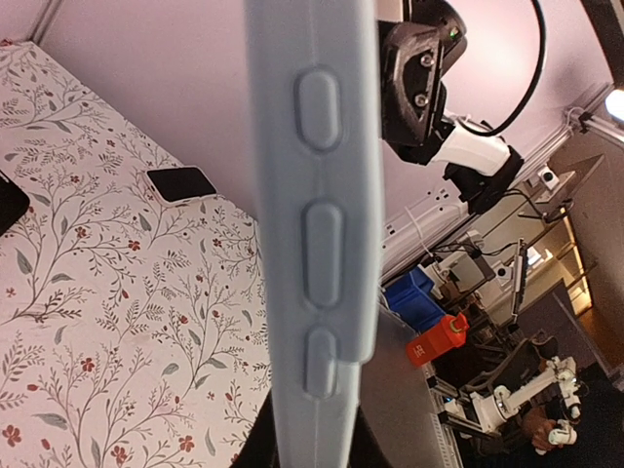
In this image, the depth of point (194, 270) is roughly 0.451 metres.
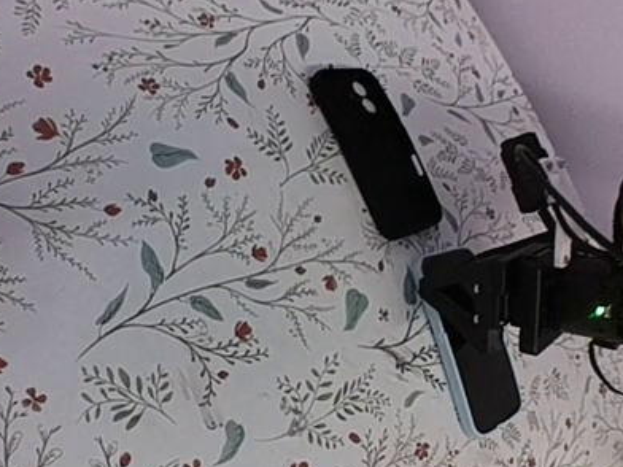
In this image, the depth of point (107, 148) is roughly 0.308 metres.
